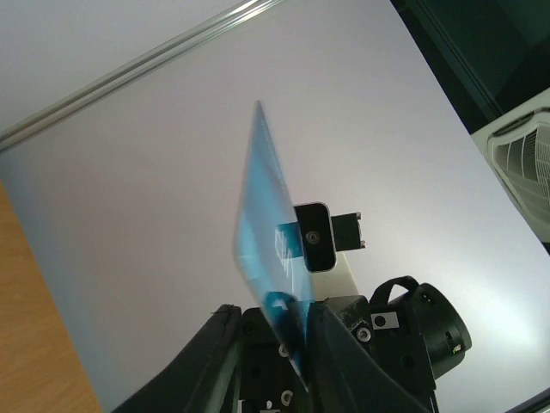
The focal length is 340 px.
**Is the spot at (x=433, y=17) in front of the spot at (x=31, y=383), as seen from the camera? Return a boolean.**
False

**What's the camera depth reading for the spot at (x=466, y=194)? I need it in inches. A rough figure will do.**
27

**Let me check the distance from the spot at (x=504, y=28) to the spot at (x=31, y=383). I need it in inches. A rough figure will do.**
125

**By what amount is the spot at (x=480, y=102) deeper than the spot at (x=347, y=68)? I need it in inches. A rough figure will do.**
76

